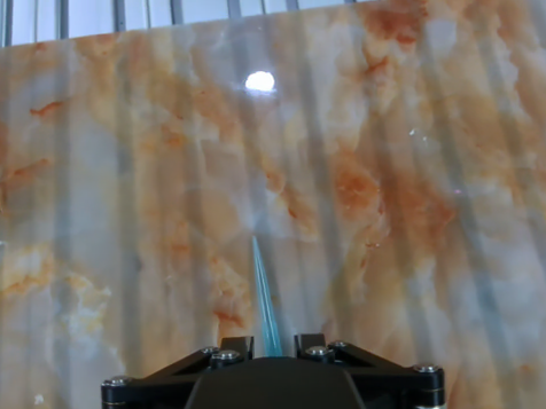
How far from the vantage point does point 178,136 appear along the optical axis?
0.33 m

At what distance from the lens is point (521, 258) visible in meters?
0.30

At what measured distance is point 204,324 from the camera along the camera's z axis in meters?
0.29

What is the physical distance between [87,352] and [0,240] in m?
0.09

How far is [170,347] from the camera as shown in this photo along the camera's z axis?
29.2cm

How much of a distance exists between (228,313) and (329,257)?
0.07 m

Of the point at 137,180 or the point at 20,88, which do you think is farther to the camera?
the point at 20,88

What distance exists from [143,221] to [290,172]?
0.312 feet

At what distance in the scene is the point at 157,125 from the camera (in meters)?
0.34

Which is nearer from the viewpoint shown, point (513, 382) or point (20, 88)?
point (513, 382)

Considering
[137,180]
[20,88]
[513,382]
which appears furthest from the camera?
[20,88]

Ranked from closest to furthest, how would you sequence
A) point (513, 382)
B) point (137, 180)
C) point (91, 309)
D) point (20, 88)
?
point (513, 382)
point (91, 309)
point (137, 180)
point (20, 88)

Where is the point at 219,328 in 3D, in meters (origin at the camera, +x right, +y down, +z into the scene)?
(-0.030, 0.070, 0.294)

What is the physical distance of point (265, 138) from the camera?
330 mm

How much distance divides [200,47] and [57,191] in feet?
0.44

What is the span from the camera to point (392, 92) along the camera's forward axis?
0.34m

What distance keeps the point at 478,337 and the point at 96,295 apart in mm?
218

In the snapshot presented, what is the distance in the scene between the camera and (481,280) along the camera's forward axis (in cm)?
29.4

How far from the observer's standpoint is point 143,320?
0.30m

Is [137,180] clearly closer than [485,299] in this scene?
No

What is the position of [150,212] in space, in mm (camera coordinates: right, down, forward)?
(-75, 5, 319)

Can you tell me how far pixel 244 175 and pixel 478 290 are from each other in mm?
153

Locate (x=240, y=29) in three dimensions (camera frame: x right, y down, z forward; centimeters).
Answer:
(-2.2, -12.0, 35.7)
